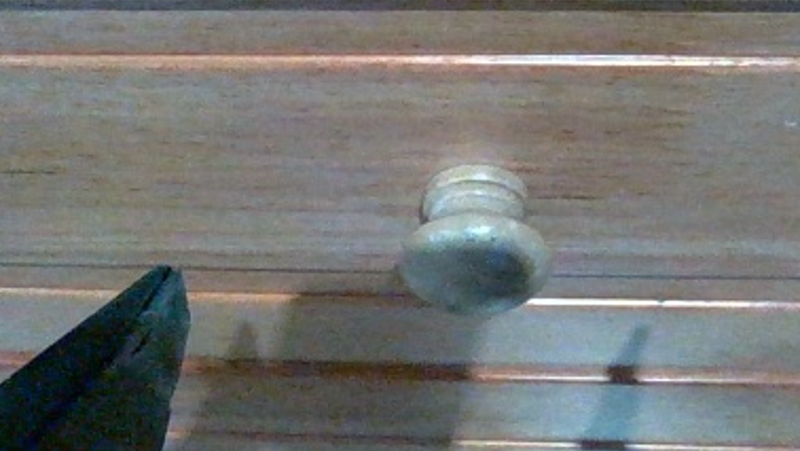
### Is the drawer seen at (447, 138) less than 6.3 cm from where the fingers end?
yep

